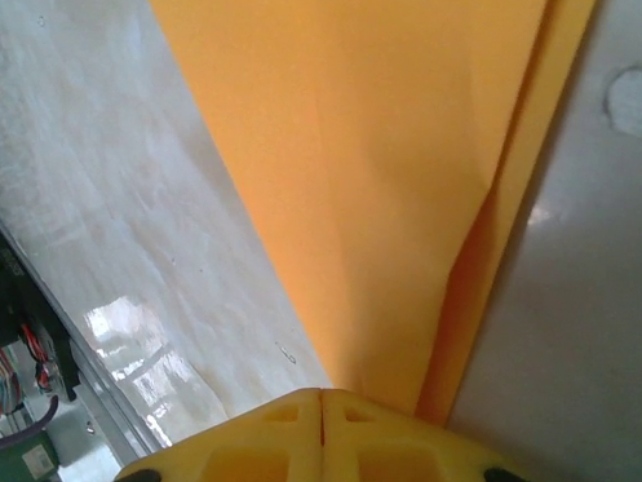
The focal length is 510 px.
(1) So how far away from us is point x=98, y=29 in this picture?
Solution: Roughly 13.1 centimeters from the viewpoint.
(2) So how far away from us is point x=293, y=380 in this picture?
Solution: Roughly 11.5 centimeters from the viewpoint.
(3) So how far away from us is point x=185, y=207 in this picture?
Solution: Roughly 12.8 centimeters from the viewpoint.
